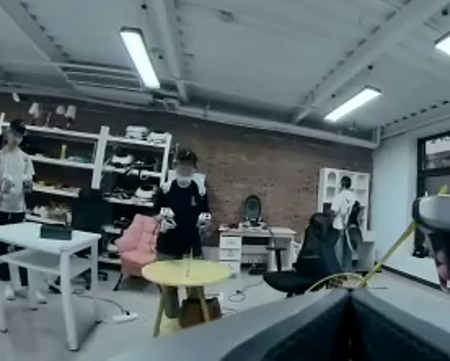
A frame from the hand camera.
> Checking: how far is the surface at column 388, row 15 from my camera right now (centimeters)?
From where the picture was taken, the surface at column 388, row 15 is about 155.1 centimeters away.
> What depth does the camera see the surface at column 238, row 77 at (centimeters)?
The surface at column 238, row 77 sits 356.5 centimeters from the camera.
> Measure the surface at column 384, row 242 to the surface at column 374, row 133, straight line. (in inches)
The distance from the surface at column 384, row 242 to the surface at column 374, row 133 is 91.3 inches.
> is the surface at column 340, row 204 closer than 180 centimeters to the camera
Nope.
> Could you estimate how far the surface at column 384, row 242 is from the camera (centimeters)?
Relative to the camera, the surface at column 384, row 242 sits at a depth of 400.6 centimeters.
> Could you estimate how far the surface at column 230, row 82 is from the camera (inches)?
In this image, the depth of the surface at column 230, row 82 is roughly 149.2 inches.
